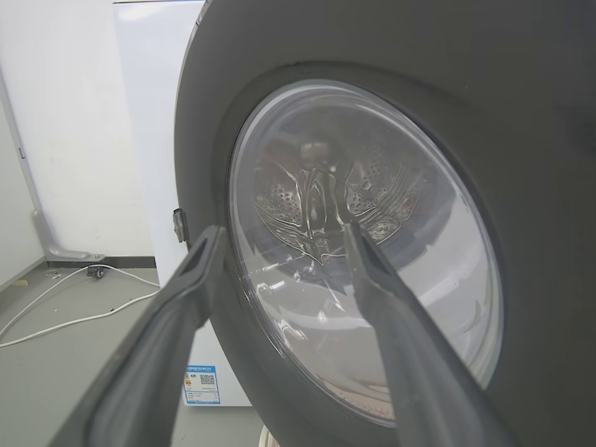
depth to the point at (136, 239)	112.6 cm
nearer item, the point at (9, 419) vs the point at (84, 116)	The point at (9, 419)
distance from camera to the point at (106, 233)	111.1 cm
the point at (91, 369) camera distance	74.2 cm
more remote of the point at (28, 221) and the point at (56, 339)	The point at (28, 221)
the point at (28, 221)–the point at (9, 419) distance	69.0 cm
